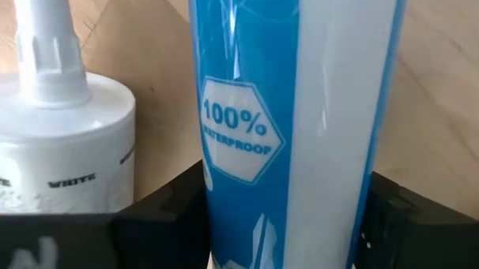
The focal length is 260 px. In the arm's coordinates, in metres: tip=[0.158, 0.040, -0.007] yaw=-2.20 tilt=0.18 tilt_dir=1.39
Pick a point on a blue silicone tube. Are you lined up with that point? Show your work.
Blue silicone tube: pixel (292, 120)
Going straight down, the gripper lands at: (278, 171)
Offset right in the image ≈ 0.004 m
Offset up in the image ≈ 0.040 m
Image right, in the arm's axes = (cos(yaw), sin(yaw)) = (cos(-2.20), sin(-2.20)) = (-0.589, -0.808)
Image up, in the arm's axes = (-sin(yaw), cos(yaw)) = (0.808, -0.589)
Move = offset right · image right + offset up · image up = 0.004 · (-0.589, -0.808) + 0.040 · (0.808, -0.589) = (0.030, -0.027) m
Goal = tip + move = (0.158, 0.040) + (0.030, -0.027) = (0.188, 0.013) m
Distance to move = √(0.030² + (-0.027)²) = 0.040 m
Lined up (within 0.02 m)? 0.040 ≥ 0.02, so no
